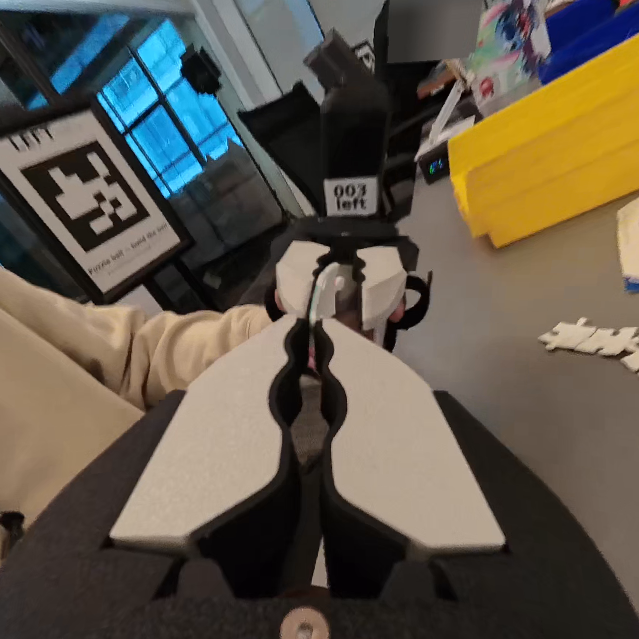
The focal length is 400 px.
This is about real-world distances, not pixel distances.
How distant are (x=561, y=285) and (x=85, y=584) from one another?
41.2 cm

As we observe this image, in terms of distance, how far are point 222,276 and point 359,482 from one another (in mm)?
4566

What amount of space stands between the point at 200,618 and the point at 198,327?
0.42 m

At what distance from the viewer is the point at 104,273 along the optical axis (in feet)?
2.35

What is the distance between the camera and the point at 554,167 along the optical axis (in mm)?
432

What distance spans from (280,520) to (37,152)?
32.04 inches

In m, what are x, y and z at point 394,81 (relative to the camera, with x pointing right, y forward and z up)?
(0.319, 1.848, 1.009)

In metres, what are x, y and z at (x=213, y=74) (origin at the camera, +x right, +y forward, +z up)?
(-0.922, 3.627, 2.062)

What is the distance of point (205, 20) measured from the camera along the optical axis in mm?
4646

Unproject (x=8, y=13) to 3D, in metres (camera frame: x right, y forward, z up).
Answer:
(-2.497, 3.403, 2.415)

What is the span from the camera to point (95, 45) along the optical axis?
13.850ft

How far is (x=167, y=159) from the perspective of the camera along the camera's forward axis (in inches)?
201.23

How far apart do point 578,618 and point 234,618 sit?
0.05 meters

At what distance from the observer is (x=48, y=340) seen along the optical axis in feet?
1.36

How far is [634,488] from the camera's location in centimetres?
20.3

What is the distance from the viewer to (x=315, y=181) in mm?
1318

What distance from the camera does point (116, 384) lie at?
442mm

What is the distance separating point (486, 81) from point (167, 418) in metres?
1.60
